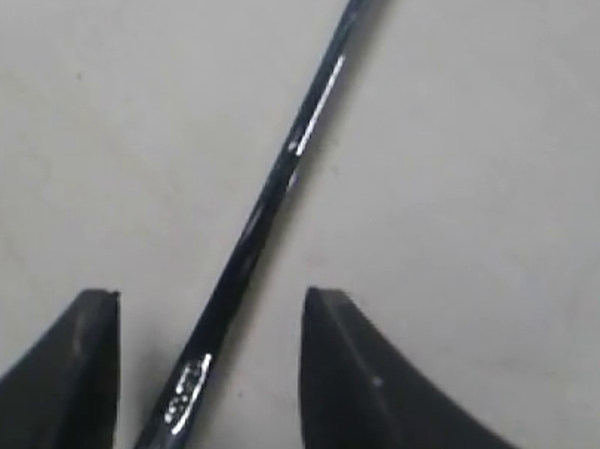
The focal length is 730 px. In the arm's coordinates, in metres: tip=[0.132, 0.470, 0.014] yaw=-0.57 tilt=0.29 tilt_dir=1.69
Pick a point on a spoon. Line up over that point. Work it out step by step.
Spoon: pixel (295, 151)
Where the gripper would land: (229, 303)
Gap right in the image: about 0.011 m
Gap up in the image: about 0.029 m
Image right, in the arm's axes = (cos(yaw), sin(yaw)) = (cos(-0.57), sin(-0.57)) = (0.842, -0.540)
Image up, in the arm's axes = (-sin(yaw), cos(yaw)) = (0.540, 0.842)
Move = gap right * image right + gap up * image up = 0.011 * (0.842, -0.540) + 0.029 * (0.540, 0.842) = (0.025, 0.018) m
New position = tip + move = (0.132, 0.470) + (0.025, 0.018) = (0.157, 0.488) m
Distance to move = sqrt(0.025^2 + 0.018^2) = 0.031 m
Lined up before moving (within 0.02 m)? 0.031 >= 0.02, so no
